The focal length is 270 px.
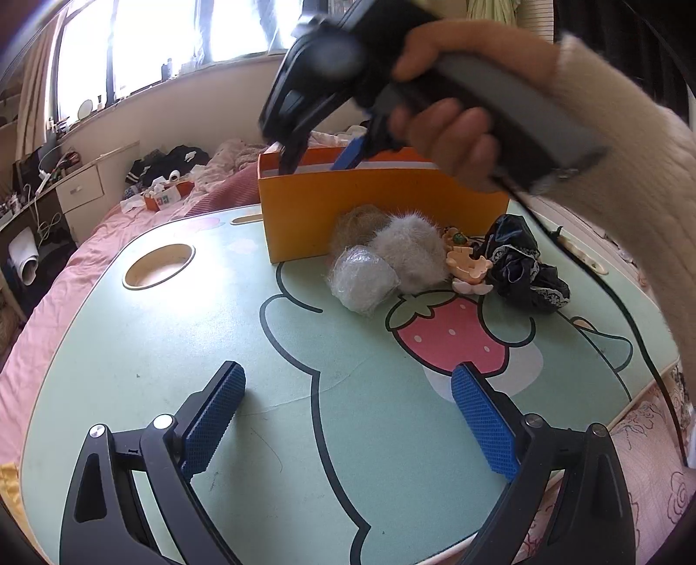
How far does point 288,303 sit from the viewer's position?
166mm

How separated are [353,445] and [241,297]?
0.386ft

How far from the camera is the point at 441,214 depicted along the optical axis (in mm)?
212

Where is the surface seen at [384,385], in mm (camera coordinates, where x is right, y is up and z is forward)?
(19, -46, 122)

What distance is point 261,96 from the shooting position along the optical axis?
105.1cm

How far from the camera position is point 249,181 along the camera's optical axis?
0.343 meters

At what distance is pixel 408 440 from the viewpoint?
0.099 m

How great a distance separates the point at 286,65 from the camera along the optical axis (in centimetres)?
10.8

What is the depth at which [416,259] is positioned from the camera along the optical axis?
15.4cm

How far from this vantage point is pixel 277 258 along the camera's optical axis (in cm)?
20.0

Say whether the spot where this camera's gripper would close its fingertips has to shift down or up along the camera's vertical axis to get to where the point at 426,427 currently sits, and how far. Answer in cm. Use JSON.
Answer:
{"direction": "down", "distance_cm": 2.6}

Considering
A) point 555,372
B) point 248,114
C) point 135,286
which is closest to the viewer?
point 555,372

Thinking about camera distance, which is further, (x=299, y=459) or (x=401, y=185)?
(x=401, y=185)

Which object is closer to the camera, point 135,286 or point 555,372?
point 555,372

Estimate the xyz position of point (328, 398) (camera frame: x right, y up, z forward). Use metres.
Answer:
(-0.007, -0.049, 0.115)

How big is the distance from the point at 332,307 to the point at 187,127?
1403 millimetres

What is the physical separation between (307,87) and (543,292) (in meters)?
0.201

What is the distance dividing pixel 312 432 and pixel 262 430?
0.021 metres

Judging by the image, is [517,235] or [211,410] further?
[517,235]

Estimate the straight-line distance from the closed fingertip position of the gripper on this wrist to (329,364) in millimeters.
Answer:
8

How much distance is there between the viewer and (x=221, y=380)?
0.093 meters

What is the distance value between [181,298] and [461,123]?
0.672ft

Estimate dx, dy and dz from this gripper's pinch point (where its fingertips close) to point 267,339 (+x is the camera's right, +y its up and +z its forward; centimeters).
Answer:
(-4.2, 0.8, 1.1)

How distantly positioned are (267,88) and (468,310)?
1.429 m

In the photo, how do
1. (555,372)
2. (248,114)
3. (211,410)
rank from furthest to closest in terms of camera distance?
(248,114) → (555,372) → (211,410)

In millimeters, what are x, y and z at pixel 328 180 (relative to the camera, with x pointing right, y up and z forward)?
(-10, 74, 170)

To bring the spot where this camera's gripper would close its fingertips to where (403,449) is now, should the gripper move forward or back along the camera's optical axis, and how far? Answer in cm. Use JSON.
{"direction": "back", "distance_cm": 3.5}
